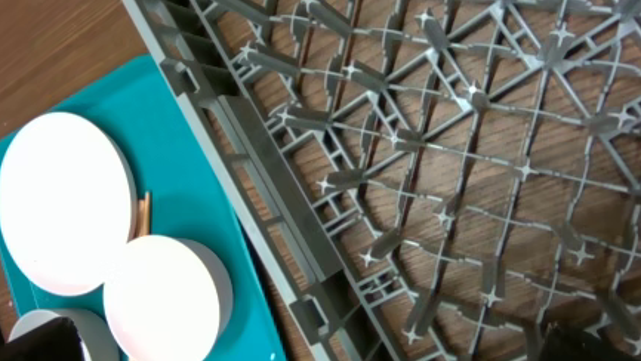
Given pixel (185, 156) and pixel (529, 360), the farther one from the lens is pixel (185, 156).
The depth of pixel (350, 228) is 39 cm.
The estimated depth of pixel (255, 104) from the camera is 41 cm.
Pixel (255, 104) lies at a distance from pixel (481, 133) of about 18 cm.
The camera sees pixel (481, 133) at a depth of 35 cm.
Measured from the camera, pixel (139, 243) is 41 cm away.
